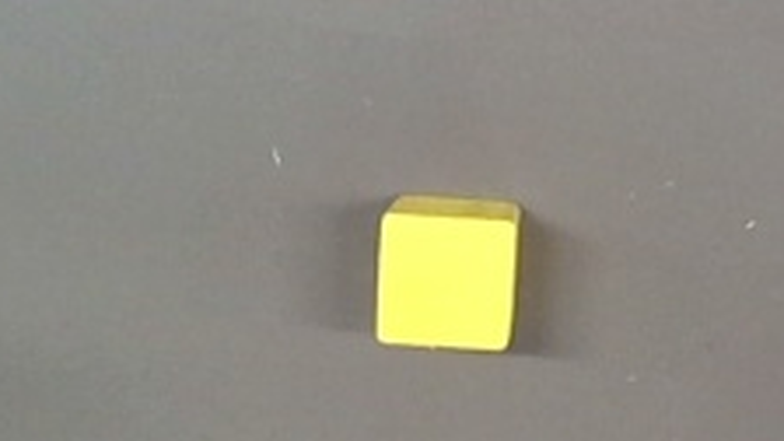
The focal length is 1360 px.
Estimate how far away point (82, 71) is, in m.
0.539
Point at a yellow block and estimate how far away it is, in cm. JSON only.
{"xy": [442, 250], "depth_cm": 50.0}
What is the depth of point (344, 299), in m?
0.554
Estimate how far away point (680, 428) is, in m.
0.561
